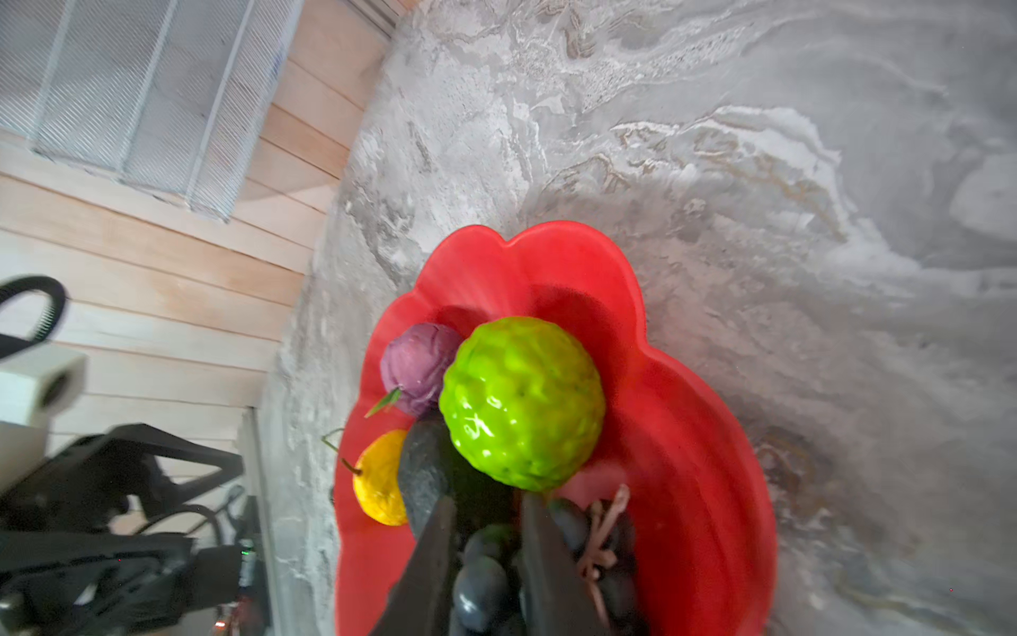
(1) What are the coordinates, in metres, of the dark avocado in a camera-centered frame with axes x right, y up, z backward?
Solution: -0.024, -0.075, -0.179
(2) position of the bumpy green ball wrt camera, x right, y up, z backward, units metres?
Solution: 0.014, -0.033, -0.135
